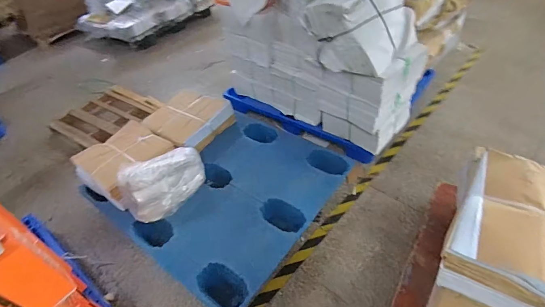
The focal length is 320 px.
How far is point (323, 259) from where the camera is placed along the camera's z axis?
5.027 ft

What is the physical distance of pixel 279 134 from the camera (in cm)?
202.7

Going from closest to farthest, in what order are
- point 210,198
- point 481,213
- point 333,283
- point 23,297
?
point 23,297
point 481,213
point 333,283
point 210,198

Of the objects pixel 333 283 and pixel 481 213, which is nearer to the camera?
pixel 481 213

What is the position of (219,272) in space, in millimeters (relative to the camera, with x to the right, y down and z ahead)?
(-239, 533, 1418)

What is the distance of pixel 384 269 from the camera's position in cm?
146.4

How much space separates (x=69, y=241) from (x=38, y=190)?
588mm

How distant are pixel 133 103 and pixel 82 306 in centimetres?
191.0

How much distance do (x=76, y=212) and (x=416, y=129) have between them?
225.1 cm

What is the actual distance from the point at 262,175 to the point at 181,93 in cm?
93.6

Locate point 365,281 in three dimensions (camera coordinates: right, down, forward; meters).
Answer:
(0.425, 0.585, 1.447)

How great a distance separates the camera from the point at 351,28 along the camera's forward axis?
144.0cm

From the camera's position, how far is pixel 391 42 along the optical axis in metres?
1.504

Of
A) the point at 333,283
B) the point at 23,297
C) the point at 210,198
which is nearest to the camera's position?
the point at 23,297

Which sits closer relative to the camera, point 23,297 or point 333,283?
point 23,297

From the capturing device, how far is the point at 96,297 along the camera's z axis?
133.3cm

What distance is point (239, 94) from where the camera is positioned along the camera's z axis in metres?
2.398

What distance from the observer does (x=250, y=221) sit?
1.573m

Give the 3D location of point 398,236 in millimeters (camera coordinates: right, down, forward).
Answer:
(627, 415, 1576)

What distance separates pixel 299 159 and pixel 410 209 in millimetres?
660

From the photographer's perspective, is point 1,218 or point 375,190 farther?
point 375,190

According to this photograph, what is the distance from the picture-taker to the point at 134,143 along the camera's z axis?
6.010 feet

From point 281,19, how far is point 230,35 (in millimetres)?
456
